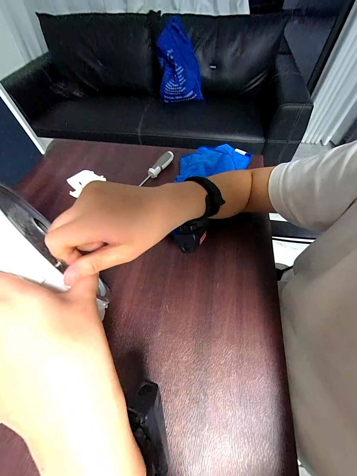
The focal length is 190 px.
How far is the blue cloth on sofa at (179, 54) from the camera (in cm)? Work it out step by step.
Endpoints: (174, 15), (182, 101)
Real size ≈ 51.6 cm
Size in the image = √((182 - 174)² + (101 - 15)²) = 86 px
Depth = focal length · real size / size in the image = 190 · 51.6 / 86 = 114.0 cm
